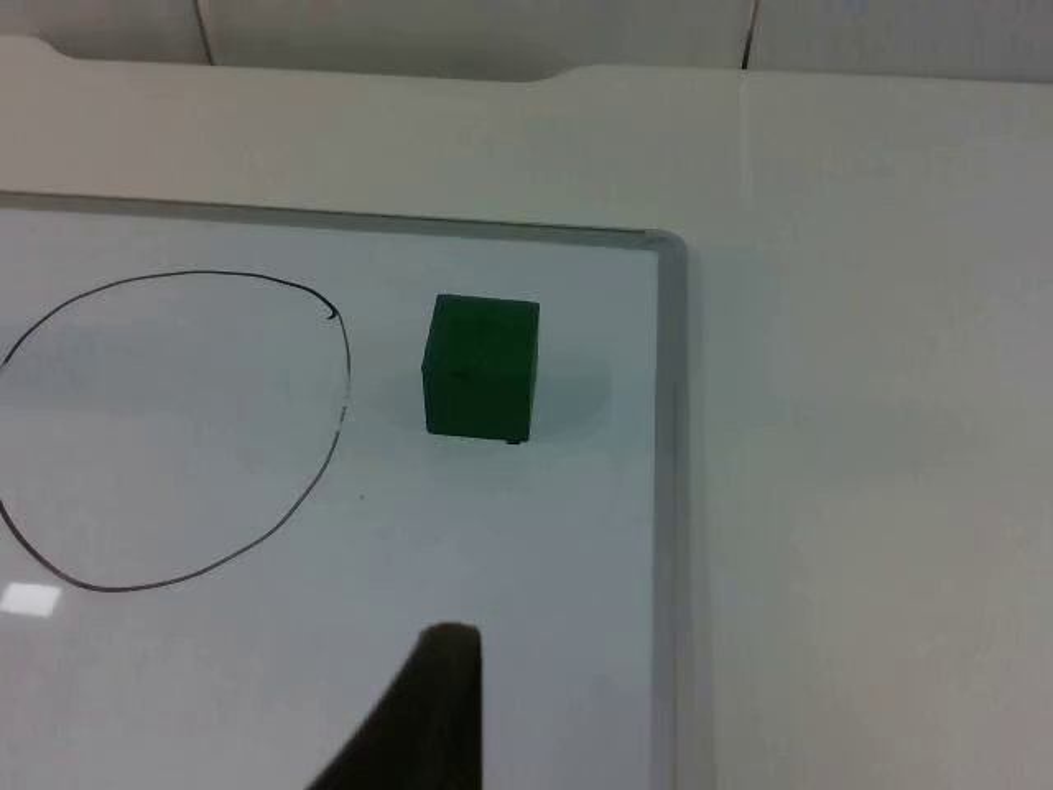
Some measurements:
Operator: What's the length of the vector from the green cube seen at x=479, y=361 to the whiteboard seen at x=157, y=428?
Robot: about 0.166 metres
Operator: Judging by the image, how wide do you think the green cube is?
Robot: about 0.050 metres
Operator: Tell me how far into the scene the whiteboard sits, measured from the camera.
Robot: about 0.490 metres
